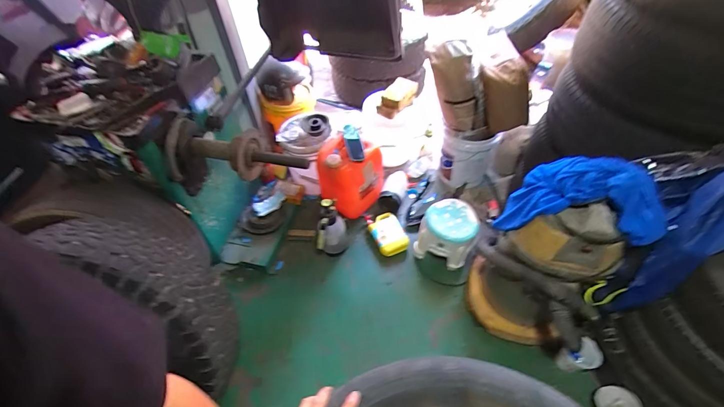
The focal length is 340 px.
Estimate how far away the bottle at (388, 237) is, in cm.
176.4
